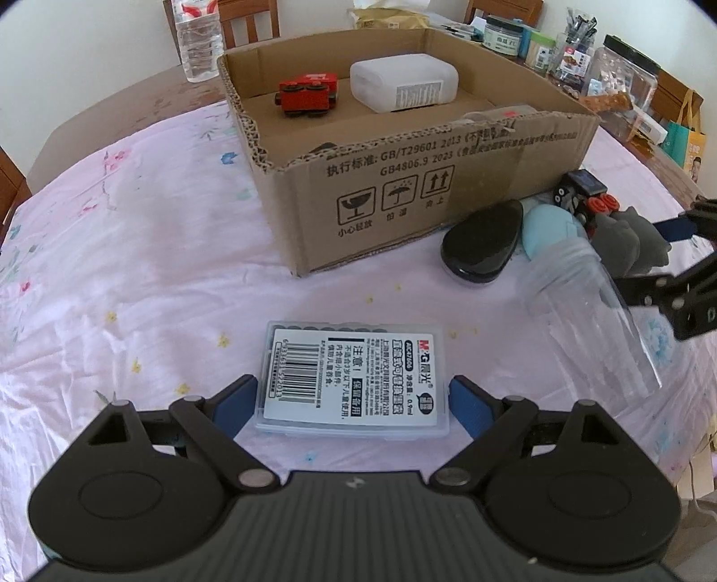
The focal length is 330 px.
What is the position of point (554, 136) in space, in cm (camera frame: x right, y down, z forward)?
(13.1, -10.8, 17.1)

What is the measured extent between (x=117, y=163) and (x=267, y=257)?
0.763 ft

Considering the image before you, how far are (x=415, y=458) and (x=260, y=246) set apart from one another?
148 millimetres

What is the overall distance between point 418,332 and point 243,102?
293 millimetres

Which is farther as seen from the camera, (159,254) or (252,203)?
(252,203)

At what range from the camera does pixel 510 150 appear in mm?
167

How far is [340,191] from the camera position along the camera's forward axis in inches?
5.67

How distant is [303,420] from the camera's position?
5.41 inches

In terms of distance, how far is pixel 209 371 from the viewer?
156 millimetres

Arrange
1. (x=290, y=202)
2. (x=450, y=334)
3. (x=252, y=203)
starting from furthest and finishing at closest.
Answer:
(x=252, y=203) → (x=450, y=334) → (x=290, y=202)

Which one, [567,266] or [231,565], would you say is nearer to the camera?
[231,565]

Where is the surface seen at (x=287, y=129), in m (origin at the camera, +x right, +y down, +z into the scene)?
(-0.055, -0.143, 0.249)

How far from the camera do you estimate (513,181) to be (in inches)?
7.63

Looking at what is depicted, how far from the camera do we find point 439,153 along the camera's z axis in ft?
0.487

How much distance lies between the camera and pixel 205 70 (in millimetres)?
360

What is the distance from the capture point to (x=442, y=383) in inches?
5.76

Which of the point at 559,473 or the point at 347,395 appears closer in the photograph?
the point at 559,473

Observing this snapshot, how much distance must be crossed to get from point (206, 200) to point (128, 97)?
40.5cm

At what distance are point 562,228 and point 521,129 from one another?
0.071 m

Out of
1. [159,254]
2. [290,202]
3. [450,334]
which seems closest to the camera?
[290,202]

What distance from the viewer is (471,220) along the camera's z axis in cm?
19.7

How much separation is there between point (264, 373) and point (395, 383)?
6.0 centimetres

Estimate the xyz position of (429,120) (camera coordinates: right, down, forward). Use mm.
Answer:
(64, -154, 250)
